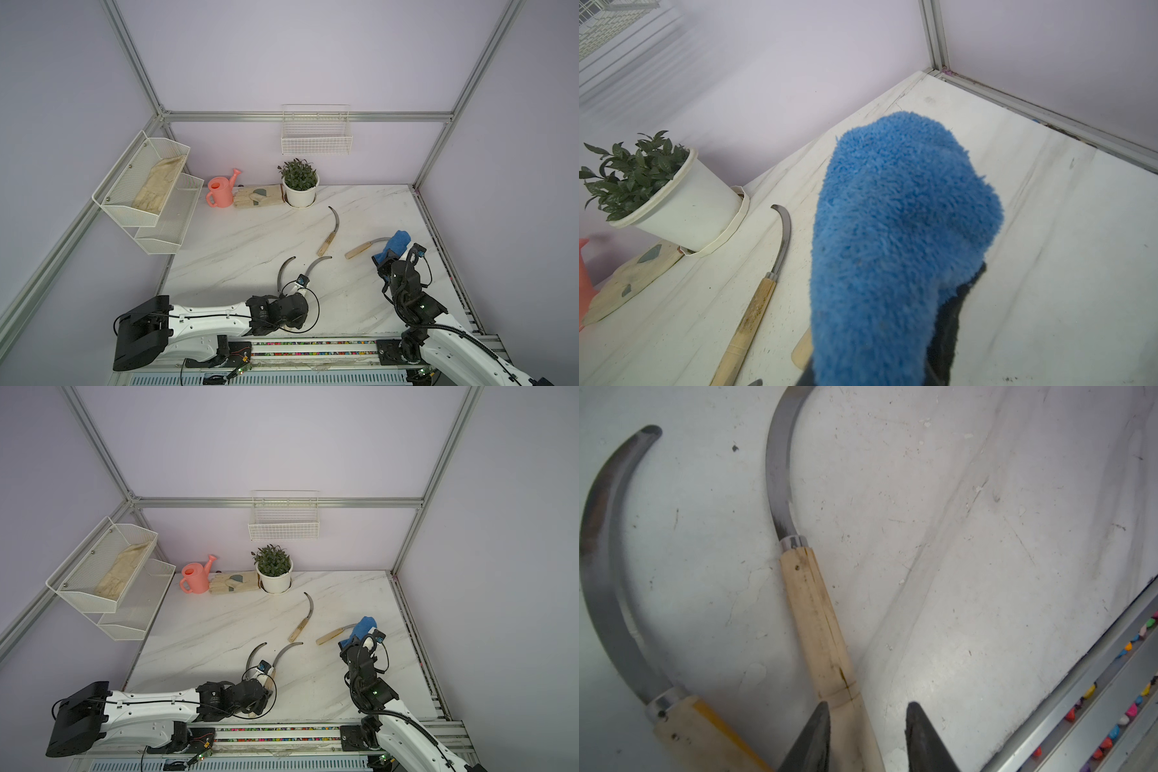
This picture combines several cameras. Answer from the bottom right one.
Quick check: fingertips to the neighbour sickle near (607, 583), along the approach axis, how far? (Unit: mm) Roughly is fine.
55 millimetres
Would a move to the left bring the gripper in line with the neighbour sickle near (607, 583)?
yes
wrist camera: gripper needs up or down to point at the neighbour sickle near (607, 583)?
up
